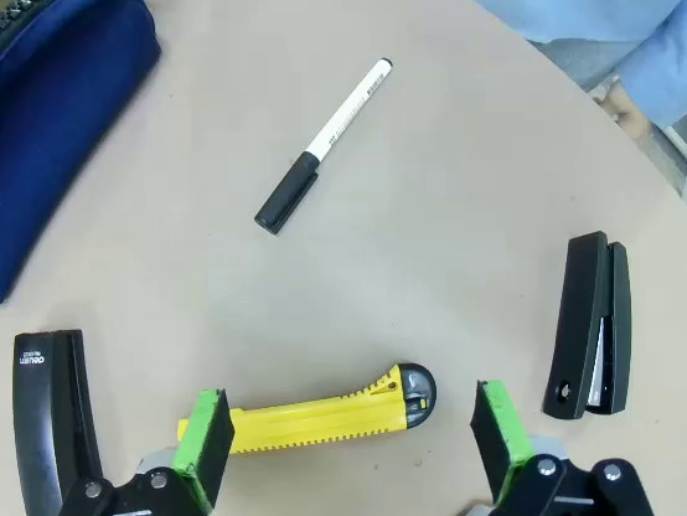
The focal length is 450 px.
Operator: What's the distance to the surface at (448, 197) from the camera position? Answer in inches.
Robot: Looks like 10.8 in.
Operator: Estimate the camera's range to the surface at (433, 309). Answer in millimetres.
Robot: 261 mm or so.
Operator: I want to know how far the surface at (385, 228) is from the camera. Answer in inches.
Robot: Approximately 10.4 in.
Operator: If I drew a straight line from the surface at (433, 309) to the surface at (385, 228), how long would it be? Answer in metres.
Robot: Straight line: 0.056 m.
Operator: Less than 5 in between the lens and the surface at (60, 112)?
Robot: no
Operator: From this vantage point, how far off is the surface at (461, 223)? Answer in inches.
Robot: The surface at (461, 223) sits about 10.7 in away.
